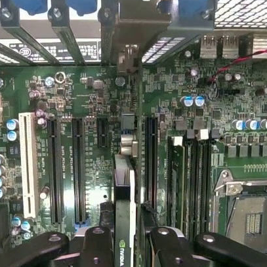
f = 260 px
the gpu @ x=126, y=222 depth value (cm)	14.0
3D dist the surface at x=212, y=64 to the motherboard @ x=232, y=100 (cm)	3.6
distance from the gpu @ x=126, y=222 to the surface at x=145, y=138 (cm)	9.3
